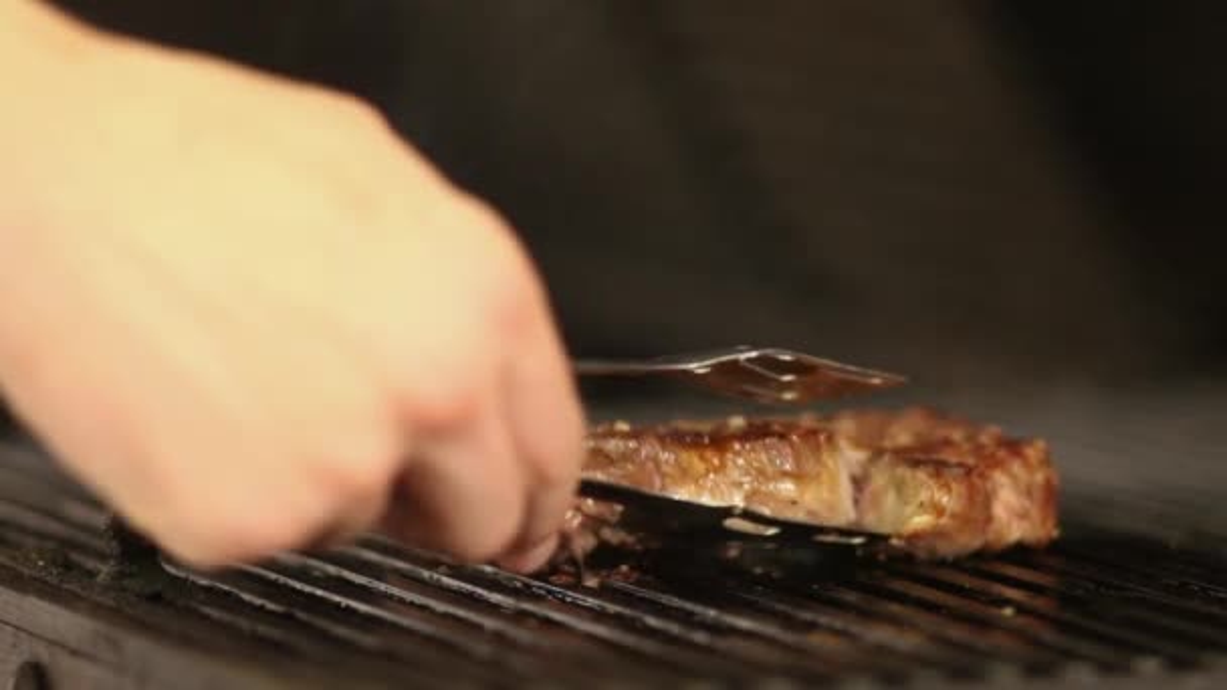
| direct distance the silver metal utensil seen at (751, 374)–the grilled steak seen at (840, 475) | 40 mm |
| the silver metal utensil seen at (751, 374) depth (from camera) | 757 mm |
